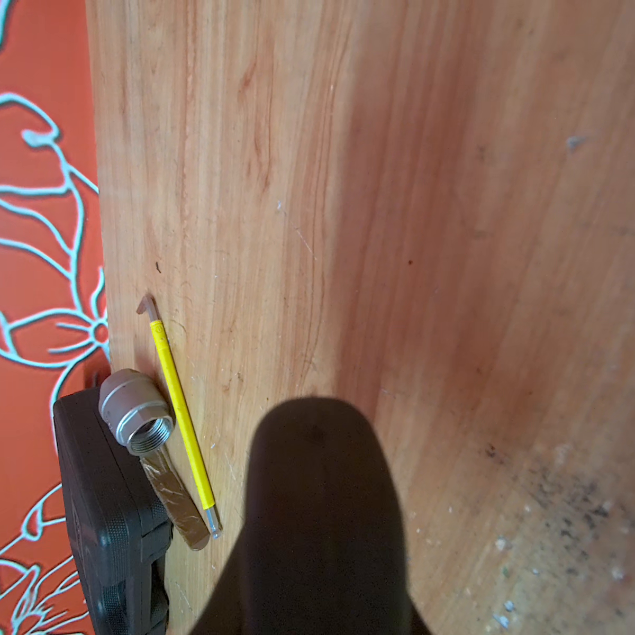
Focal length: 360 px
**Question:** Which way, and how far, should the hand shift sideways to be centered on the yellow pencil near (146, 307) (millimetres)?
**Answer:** left 144

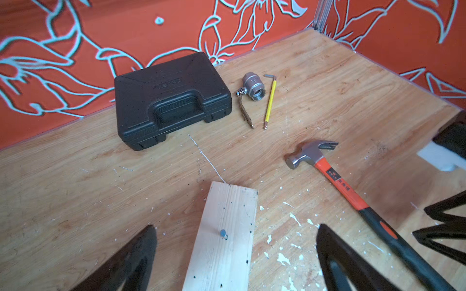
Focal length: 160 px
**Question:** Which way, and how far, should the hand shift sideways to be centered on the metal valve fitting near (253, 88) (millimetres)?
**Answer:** right 42

